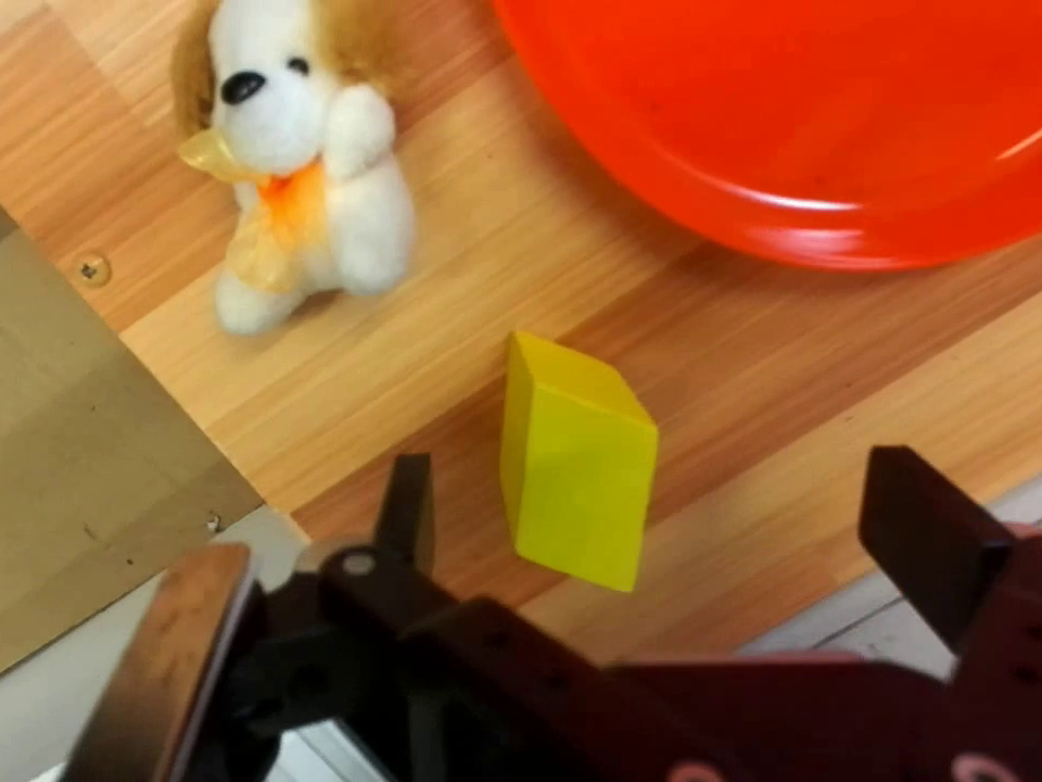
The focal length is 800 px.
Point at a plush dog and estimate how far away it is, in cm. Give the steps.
Position in the image: (287, 63)
Edges: (201, 169), (391, 152)
Size in pixels = √((391 − 201)² + (169 − 152)²) = 191 px
Real size ≈ 3.4 cm
Depth = focal length × real size ÷ size in pixels = 800 × 3.4 ÷ 191 = 14.2 cm
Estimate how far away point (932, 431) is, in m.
0.21
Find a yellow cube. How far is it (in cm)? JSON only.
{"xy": [576, 421], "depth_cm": 15.2}
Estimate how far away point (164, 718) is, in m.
0.08
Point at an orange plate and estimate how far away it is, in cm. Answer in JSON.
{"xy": [876, 134], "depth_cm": 17.5}
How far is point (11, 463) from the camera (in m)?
0.29
